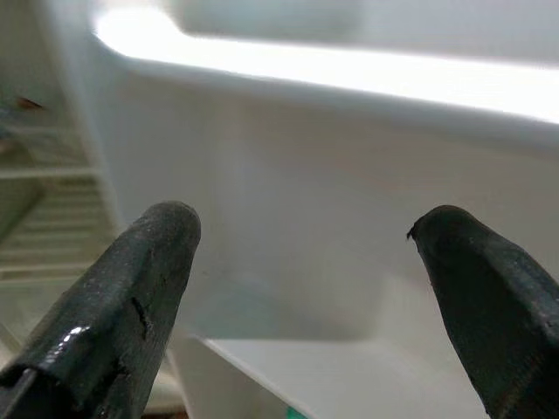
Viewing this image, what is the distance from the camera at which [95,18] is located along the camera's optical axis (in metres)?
0.132

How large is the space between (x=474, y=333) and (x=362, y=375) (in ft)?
0.573

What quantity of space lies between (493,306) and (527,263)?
0.035 feet

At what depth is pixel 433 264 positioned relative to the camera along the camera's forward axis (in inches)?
3.61

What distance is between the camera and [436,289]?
0.300 feet

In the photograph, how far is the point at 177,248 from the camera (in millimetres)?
81

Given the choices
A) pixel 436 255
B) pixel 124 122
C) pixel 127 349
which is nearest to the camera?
pixel 127 349

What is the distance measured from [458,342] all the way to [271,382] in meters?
0.181

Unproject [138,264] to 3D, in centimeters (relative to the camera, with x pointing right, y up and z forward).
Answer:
(-2.6, -1.1, 6.4)

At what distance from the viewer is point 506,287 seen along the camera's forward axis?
64mm

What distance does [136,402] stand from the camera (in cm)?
6.4

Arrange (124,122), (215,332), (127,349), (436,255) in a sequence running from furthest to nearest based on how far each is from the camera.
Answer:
(215,332) > (124,122) > (436,255) > (127,349)

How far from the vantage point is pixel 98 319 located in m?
0.054

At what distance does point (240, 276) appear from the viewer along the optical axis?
0.927 ft

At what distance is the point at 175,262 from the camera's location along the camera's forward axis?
0.079 metres

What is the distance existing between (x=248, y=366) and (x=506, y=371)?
205 mm

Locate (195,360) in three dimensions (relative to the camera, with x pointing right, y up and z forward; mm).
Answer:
(-66, -124, 277)

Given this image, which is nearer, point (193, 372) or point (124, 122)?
point (124, 122)

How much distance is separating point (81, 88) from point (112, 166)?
0.039m

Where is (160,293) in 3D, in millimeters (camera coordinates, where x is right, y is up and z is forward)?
(-24, -18, 70)

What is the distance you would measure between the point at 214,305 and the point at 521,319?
24.2cm

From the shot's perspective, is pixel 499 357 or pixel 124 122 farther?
pixel 124 122

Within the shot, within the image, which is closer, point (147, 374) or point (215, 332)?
point (147, 374)
